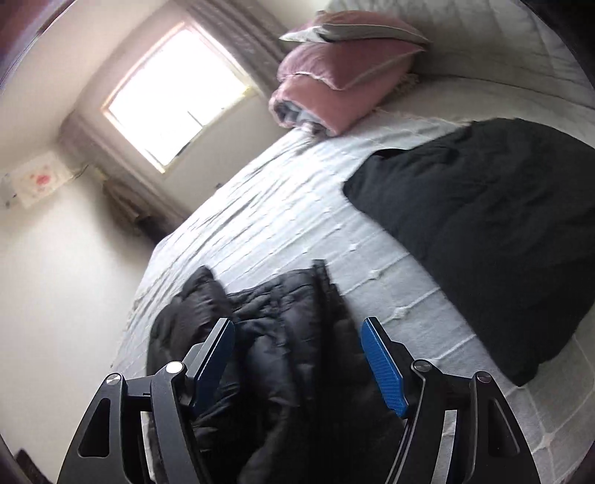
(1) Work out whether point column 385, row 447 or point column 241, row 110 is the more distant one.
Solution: The farther one is point column 241, row 110.
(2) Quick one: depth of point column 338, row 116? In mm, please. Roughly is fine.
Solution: It's 650 millimeters away.
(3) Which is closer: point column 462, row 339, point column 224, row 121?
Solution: Point column 462, row 339, I think.
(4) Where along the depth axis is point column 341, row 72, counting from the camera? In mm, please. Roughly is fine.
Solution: 530 millimeters.
